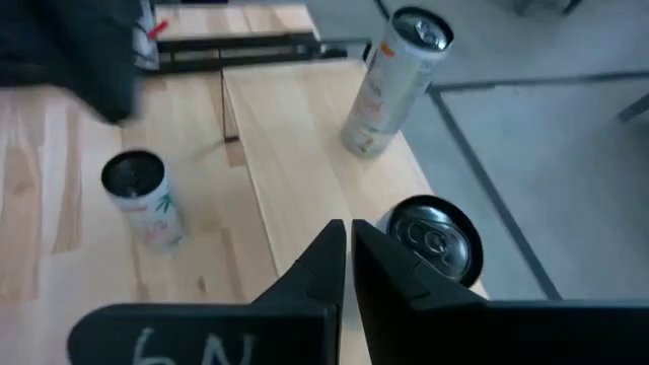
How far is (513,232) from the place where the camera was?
5.240ft

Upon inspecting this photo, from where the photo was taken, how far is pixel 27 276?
14.99 inches

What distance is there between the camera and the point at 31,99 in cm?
49.4

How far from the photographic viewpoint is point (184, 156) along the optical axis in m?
0.501

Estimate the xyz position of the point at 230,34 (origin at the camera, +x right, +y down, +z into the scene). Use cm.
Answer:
(-18.2, -28.8, 65.0)

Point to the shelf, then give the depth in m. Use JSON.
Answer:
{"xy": [303, 161], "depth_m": 0.366}

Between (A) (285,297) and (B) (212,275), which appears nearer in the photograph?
(A) (285,297)

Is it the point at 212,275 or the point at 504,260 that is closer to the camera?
the point at 212,275

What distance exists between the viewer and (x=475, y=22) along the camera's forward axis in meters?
2.499

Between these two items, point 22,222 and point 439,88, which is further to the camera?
point 439,88

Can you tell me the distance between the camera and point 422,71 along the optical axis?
0.272 metres

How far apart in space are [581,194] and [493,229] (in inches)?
26.76

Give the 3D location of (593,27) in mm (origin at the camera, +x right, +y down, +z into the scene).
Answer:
(2365, -1329, 2848)

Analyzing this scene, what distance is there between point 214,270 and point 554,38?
3.229 metres

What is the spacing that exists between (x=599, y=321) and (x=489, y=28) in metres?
3.000

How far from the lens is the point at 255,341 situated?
0.114 ft

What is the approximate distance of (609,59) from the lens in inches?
103.68

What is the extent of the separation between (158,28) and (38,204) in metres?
0.371
